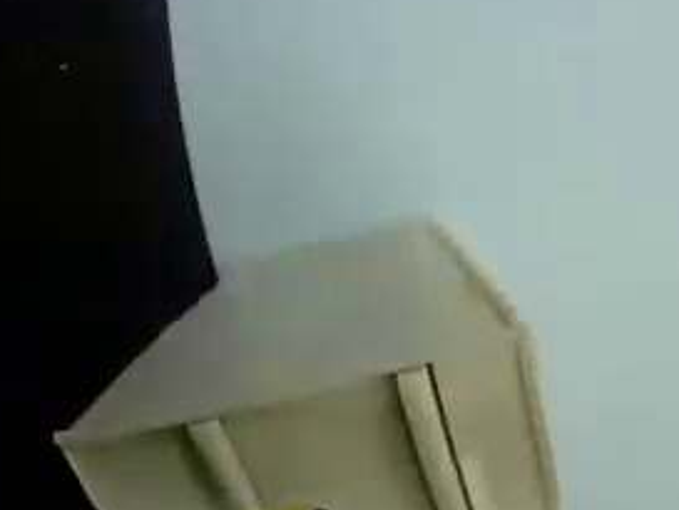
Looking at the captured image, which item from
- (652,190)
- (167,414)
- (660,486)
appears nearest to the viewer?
(167,414)

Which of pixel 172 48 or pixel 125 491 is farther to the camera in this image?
pixel 172 48

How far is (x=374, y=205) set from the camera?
1.099ft

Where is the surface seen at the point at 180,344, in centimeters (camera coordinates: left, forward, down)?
(7.0, 21.6, 3.6)

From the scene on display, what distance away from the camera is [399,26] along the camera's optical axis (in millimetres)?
313

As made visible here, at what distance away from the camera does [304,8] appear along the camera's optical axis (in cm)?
31.6

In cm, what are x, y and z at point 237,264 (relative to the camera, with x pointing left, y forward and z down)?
(6.9, 34.9, 0.6)

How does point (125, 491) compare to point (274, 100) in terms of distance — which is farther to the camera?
point (274, 100)

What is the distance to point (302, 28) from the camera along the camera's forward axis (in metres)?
0.319

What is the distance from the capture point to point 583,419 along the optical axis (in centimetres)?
35.3

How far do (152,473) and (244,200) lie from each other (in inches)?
8.71

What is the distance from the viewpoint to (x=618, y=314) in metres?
0.335

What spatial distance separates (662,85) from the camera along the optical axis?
0.987 ft

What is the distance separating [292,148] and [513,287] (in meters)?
0.173

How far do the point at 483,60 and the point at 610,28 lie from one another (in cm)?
9.3

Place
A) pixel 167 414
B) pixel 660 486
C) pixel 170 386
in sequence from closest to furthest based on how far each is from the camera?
pixel 167 414, pixel 170 386, pixel 660 486

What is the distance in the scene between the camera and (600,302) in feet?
1.097

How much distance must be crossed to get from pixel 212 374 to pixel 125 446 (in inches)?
1.49

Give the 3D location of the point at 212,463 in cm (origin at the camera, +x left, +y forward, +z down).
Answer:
(3.9, 13.8, 5.6)

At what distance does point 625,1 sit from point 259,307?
30.3cm

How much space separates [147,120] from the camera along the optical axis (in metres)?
0.279

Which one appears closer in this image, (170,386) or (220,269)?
(170,386)

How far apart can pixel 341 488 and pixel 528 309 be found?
24.2 centimetres
